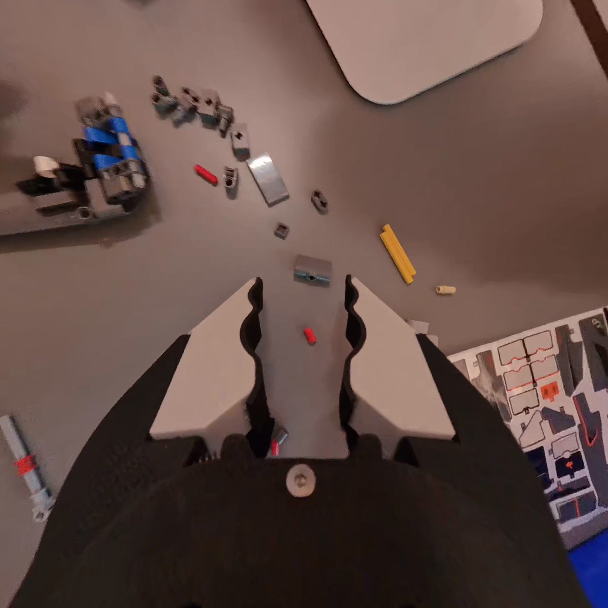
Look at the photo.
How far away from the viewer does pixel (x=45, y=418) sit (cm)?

15cm.

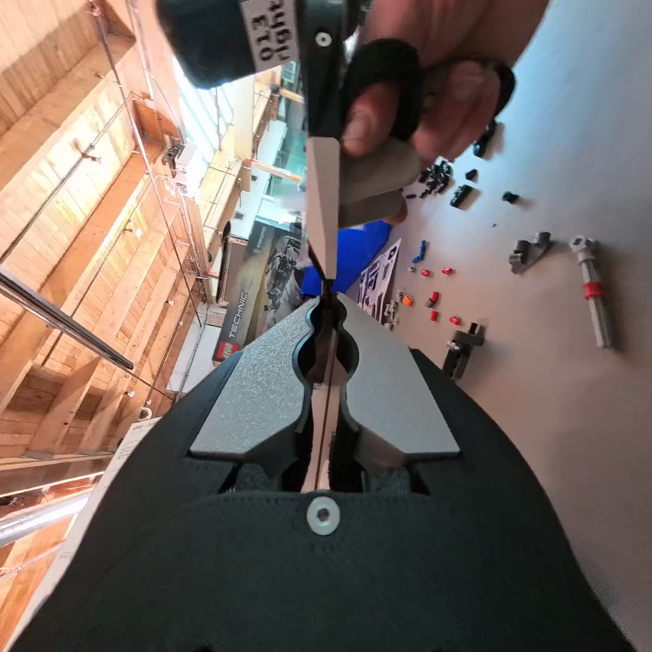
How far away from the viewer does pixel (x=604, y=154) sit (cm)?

15cm.

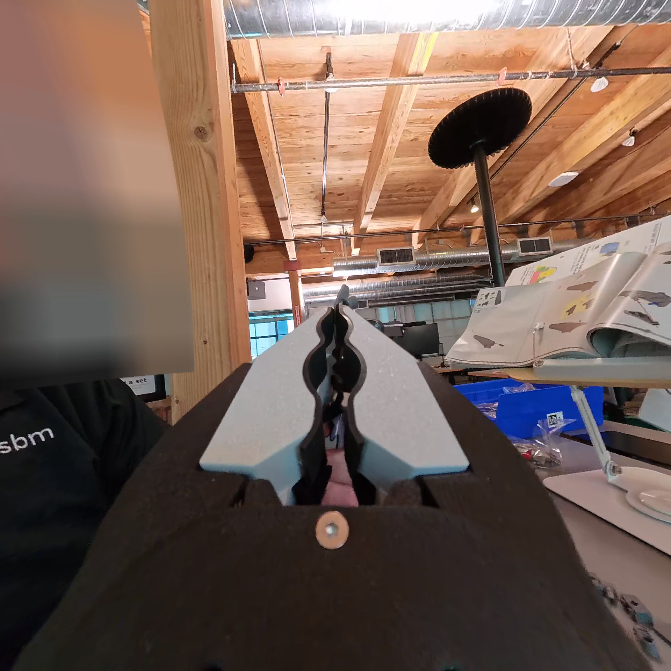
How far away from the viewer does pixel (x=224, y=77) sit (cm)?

92cm.

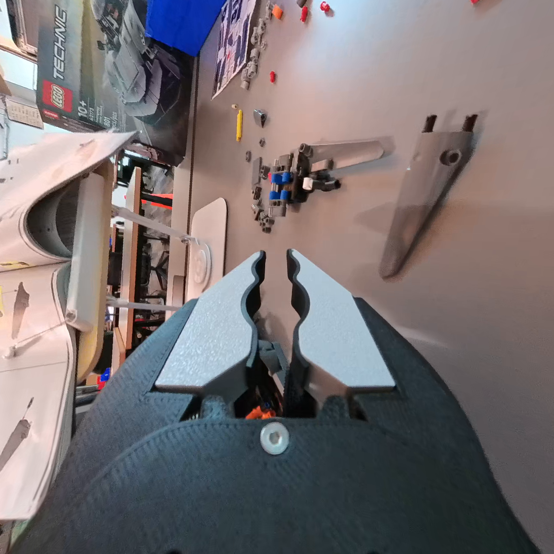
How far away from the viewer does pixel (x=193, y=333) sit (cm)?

8cm.

